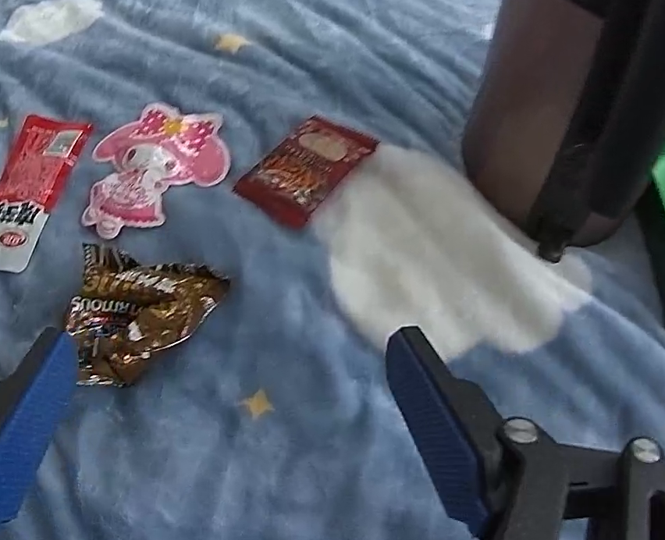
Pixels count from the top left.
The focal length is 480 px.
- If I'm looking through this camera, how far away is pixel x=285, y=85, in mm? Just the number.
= 355
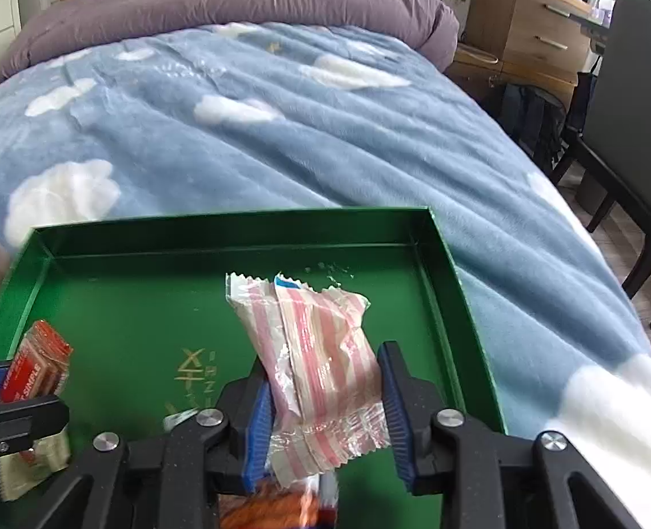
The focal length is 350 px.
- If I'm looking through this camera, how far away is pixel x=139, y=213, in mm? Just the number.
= 250
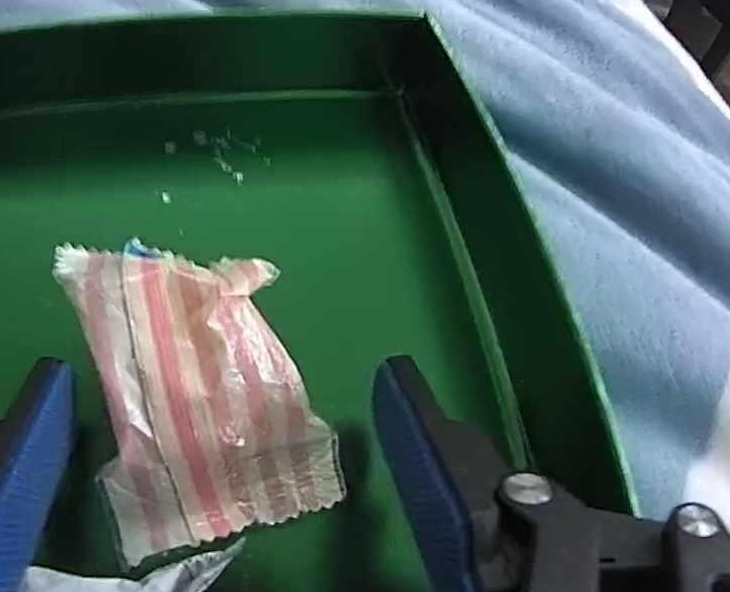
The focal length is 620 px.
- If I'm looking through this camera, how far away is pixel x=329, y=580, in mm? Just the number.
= 121
